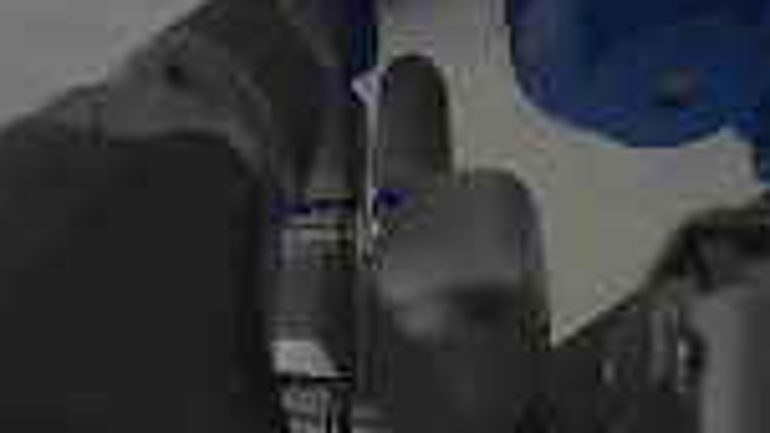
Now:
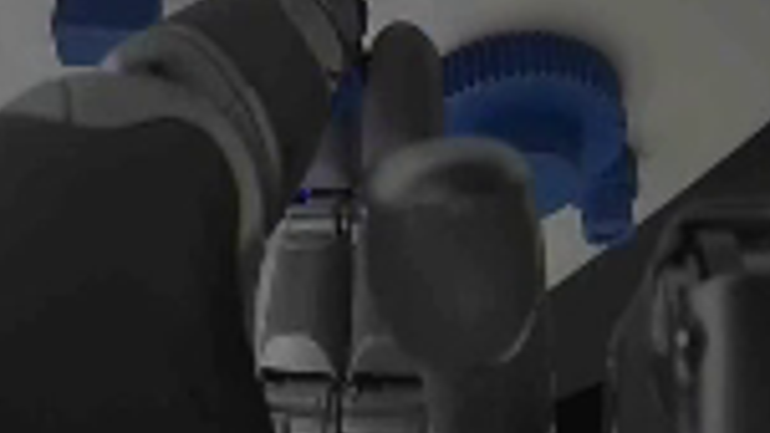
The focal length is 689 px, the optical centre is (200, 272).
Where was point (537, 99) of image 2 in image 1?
out of view
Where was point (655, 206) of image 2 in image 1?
out of view
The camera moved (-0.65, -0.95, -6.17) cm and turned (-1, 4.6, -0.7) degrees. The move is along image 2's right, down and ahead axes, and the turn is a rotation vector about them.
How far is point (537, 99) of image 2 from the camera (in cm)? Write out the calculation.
Match in image 1: out of view, so can't triangulate
Estimated depth ≈ 15.4 cm
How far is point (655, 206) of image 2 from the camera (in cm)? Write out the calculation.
Match in image 1: out of view, so can't triangulate
Estimated depth ≈ 20.5 cm
